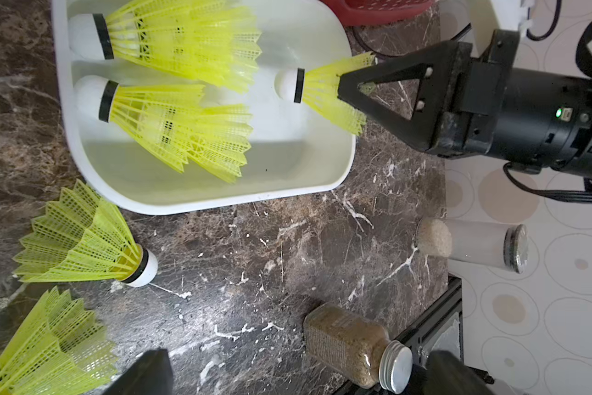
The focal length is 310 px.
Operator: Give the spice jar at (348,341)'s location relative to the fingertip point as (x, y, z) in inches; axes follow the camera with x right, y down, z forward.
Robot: 2.1, 3.8, 8.8
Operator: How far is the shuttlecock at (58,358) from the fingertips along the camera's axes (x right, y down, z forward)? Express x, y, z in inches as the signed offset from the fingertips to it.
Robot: -5.1, 1.4, 2.8
